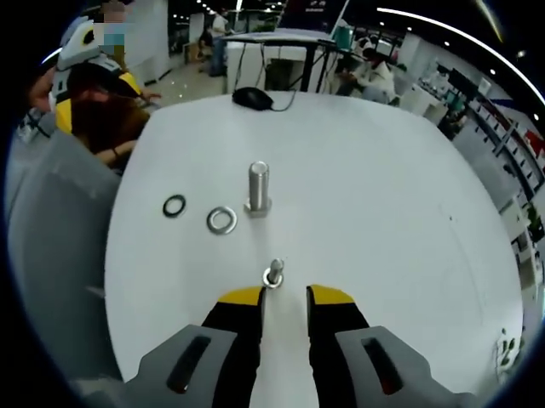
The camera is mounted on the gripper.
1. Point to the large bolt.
(258, 189)
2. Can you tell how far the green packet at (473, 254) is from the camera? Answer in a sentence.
There isn't a green packet in this view.
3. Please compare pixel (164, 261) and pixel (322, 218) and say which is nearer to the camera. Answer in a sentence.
That would be pixel (164, 261).
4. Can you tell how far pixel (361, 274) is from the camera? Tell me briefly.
Roughly 0.182 metres from the viewpoint.
